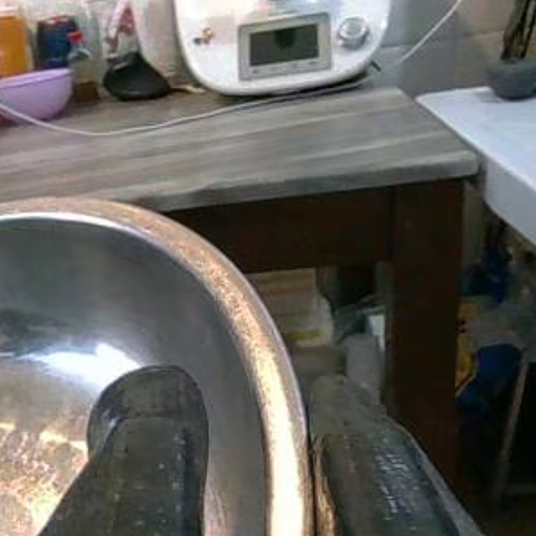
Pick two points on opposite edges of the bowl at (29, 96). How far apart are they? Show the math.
True size: about 10.4 cm
Edges: (1, 101), (70, 91)
Size in pixels = sqrt((70 - 1)^2 + (101 - 91)^2) = 70 px
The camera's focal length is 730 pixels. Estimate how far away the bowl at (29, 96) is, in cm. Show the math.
Depth = focal length * true size / size in pixels = 730 * 10.4 / 70 = 108.5 cm
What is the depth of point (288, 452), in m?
0.084
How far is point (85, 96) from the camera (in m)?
1.196
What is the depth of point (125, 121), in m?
0.986
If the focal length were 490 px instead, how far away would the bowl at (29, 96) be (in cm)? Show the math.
Depth = focal length * true size / size in pixels = 490 * 10.4 / 70 = 72.8 cm
